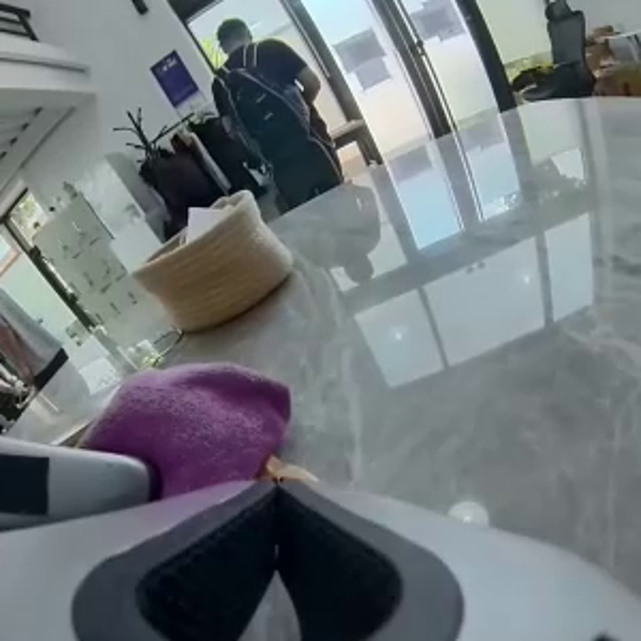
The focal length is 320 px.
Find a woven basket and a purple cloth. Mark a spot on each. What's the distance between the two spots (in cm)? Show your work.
Woven basket: pixel (221, 274), depth ≈ 29.0 cm
Purple cloth: pixel (201, 424), depth ≈ 12.2 cm
Gap in the image plane ≈ 8.6 cm
Depth gap = 29.0 − 12.2 = 16.8 cm
Total distance = √(gap in the image plane² + depth gap²) = √(8.6² + 16.8²) = 18.9 cm
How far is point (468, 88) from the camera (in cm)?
251.9
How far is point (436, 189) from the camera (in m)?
0.368
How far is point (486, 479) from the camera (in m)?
0.110
